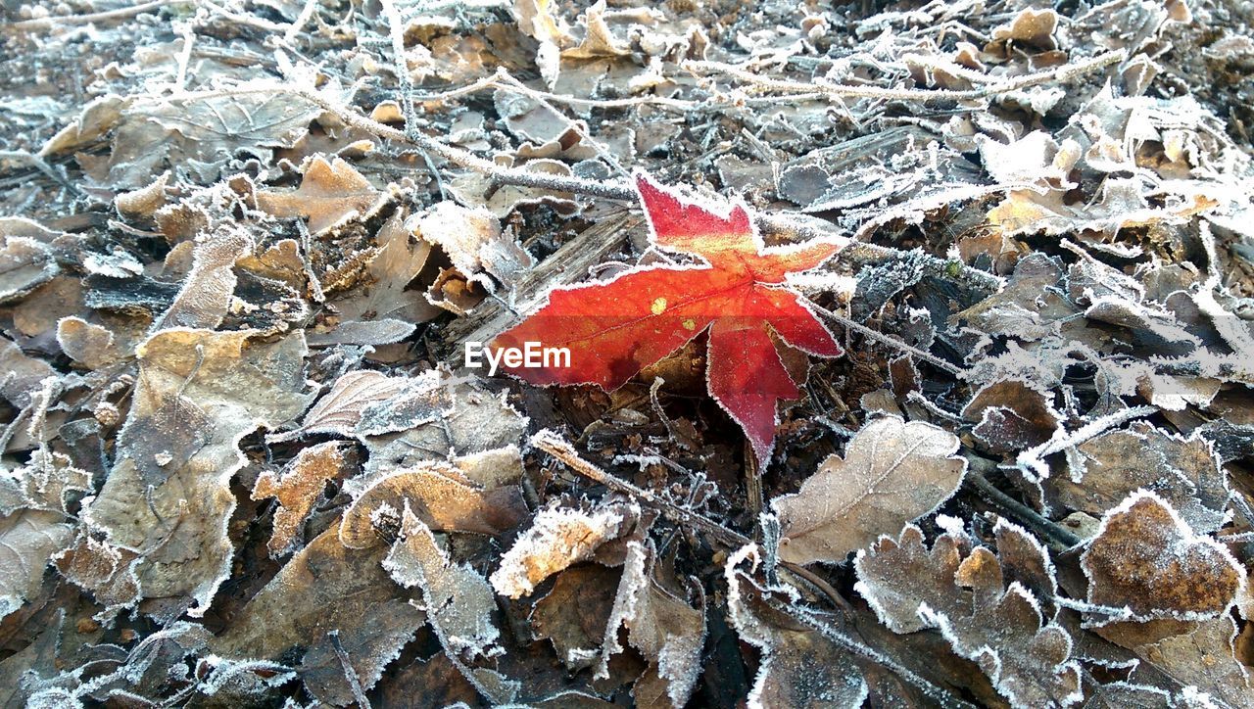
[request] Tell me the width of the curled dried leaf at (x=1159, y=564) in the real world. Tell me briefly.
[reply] About 32 millimeters across.
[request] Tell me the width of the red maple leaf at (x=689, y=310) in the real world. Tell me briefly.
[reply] About 75 millimeters across.
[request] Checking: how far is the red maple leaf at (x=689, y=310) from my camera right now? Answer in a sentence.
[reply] I'd estimate 210 millimeters.
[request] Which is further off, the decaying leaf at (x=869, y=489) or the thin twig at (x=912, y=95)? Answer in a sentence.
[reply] The more distant is the thin twig.
